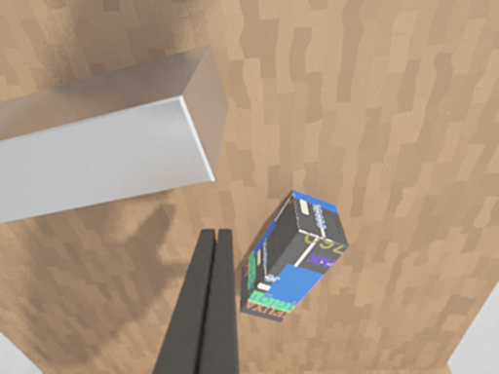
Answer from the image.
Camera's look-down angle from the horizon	54°
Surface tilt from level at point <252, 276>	90°
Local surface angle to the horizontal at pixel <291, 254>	0°
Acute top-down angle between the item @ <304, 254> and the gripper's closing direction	67°
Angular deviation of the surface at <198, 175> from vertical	90°
